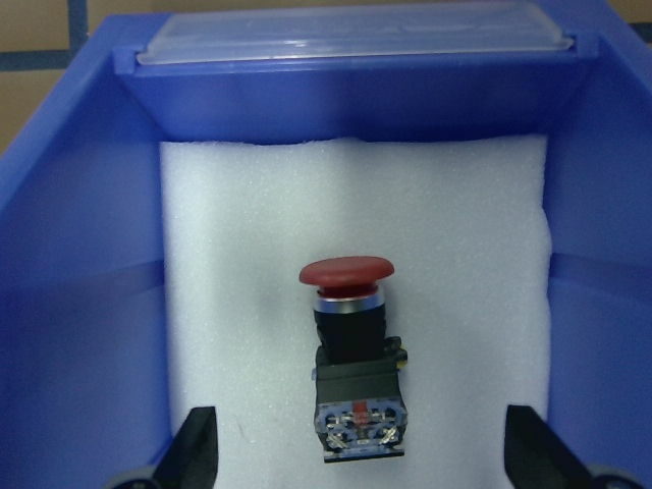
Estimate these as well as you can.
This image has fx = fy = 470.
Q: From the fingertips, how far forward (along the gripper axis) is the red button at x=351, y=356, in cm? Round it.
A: Roughly 3 centimetres
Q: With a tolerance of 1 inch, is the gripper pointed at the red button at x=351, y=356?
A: Yes
